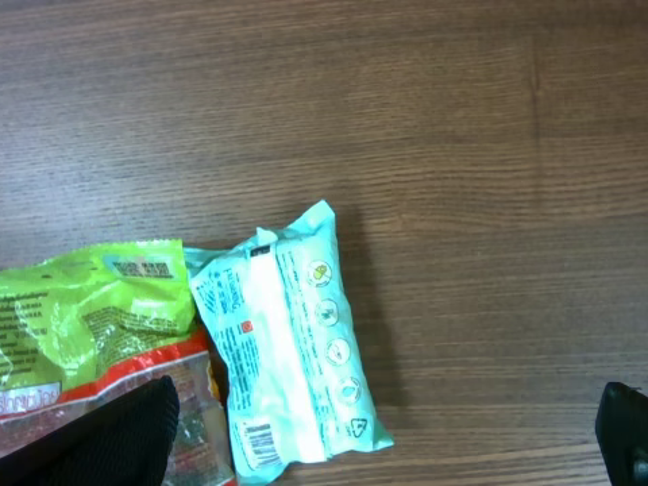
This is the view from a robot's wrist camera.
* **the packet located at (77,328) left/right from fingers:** left by 162 mm
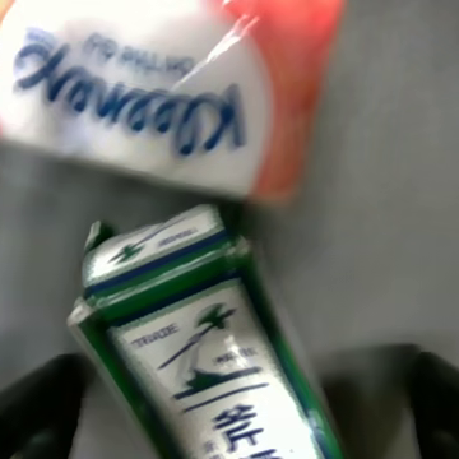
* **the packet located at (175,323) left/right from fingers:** left by 10 mm
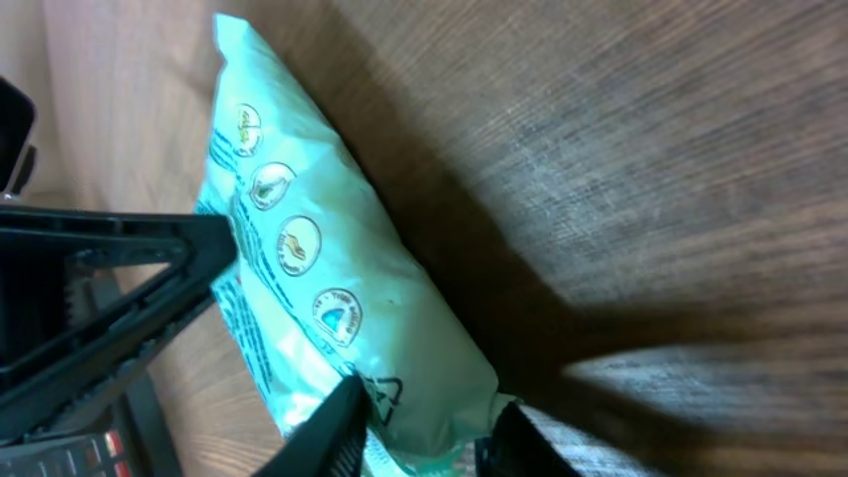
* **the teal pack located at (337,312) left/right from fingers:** left by 17 mm
